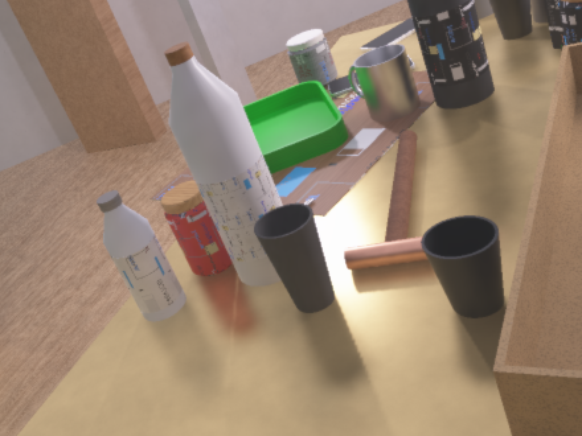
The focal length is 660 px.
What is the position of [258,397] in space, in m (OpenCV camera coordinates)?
(-0.035, 0.181, 0.683)

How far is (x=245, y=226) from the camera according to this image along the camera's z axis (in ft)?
2.63

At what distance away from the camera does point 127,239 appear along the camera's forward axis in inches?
31.27

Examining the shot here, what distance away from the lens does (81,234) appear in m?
2.70

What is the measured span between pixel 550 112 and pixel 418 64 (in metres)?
0.51

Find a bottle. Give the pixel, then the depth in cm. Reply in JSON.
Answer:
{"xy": [222, 161], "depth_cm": 75.8}

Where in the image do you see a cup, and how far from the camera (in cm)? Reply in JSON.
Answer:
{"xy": [296, 255], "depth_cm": 72.3}

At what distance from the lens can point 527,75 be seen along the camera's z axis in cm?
110.3

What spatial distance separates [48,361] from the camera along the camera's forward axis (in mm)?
1976

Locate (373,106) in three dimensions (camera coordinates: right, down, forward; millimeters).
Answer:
(131, -184, 1128)

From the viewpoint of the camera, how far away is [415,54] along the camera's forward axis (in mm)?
1351

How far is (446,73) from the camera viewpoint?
1060 mm

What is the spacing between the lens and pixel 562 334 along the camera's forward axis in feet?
2.08

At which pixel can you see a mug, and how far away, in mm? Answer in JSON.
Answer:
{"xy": [385, 82], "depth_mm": 1093}

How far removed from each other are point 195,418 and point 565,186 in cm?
49.0
